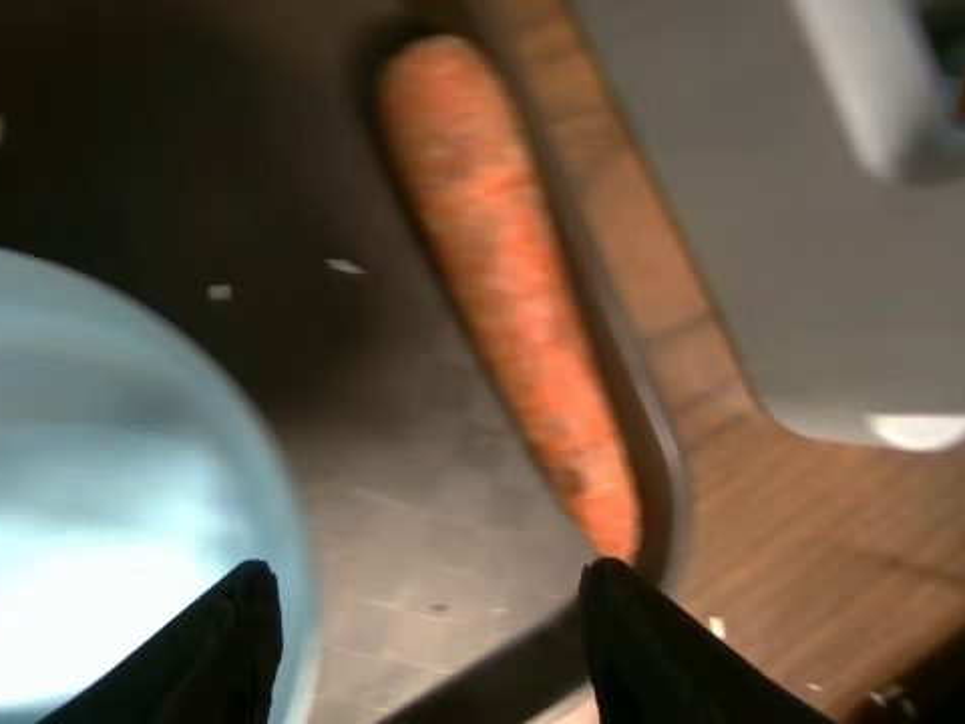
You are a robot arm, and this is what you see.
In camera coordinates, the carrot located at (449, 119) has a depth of 13.0 cm.
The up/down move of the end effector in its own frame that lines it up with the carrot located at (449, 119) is 5.8 cm up.
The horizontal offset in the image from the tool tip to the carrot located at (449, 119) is 0.6 cm right.
